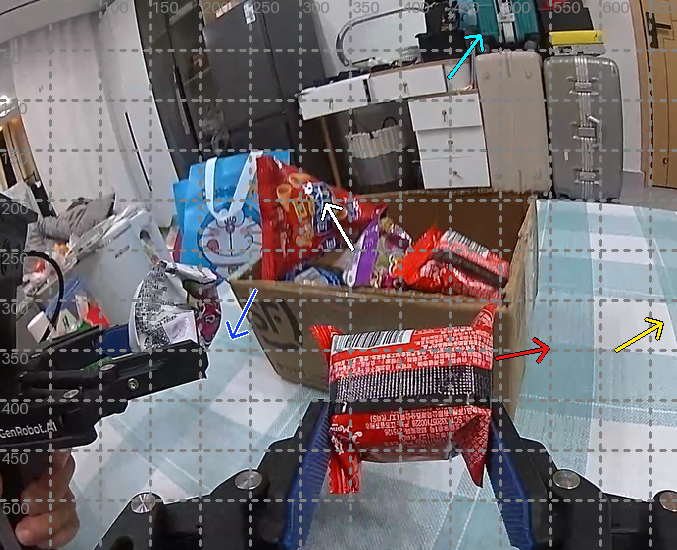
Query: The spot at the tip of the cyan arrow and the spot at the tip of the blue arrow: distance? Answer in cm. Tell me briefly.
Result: Around 191.0 cm, point to point.
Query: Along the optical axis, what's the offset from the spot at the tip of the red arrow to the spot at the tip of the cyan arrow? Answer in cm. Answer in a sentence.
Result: I'd say 126.5 cm.
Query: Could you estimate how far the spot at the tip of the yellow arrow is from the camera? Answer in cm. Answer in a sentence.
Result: It's roughly 24.1 cm from the lens.
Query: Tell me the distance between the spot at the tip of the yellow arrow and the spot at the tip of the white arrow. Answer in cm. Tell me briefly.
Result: Roughly 31.5 cm.
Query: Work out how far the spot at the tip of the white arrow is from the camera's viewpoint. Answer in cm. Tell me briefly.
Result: Estimated at 27.2 cm.
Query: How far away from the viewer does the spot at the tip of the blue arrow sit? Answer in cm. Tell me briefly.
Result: Roughly 42.8 cm.
